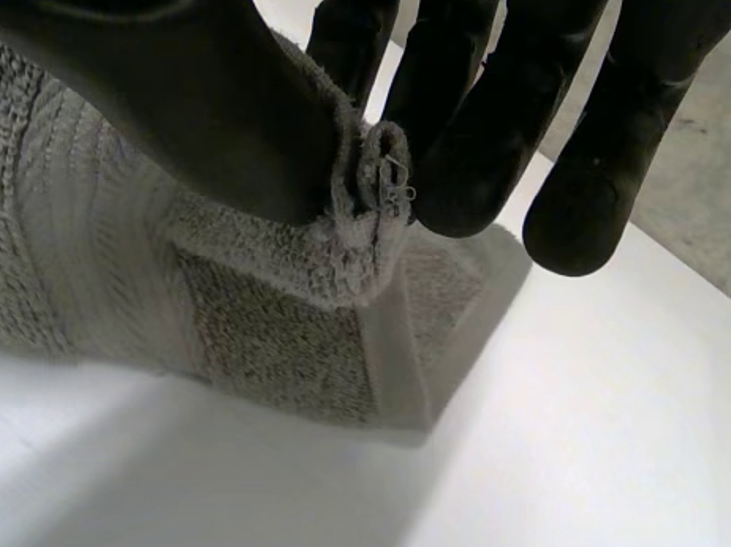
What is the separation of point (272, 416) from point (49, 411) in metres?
0.062

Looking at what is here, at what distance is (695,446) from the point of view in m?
0.335

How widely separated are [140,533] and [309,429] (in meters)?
0.060

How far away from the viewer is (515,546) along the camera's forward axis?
0.682 ft

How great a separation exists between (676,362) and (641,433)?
123 millimetres

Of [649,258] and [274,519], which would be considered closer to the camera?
[274,519]

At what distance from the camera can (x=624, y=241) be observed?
565mm

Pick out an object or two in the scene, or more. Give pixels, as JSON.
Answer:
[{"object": "towel", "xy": [34, 218]}]

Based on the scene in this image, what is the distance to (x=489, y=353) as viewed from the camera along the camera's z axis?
0.286m

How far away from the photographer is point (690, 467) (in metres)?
0.315

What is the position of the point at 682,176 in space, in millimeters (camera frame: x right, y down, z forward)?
(316, -97, 613)

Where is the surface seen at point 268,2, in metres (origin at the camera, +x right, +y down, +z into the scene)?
(-0.086, -0.241, 0.553)

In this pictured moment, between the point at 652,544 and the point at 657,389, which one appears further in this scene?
the point at 657,389

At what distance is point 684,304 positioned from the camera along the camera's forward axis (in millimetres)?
521

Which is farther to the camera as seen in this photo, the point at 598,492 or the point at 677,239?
the point at 677,239

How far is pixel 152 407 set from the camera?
0.562ft

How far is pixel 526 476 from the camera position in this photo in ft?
0.774

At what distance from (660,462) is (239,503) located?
22.6cm
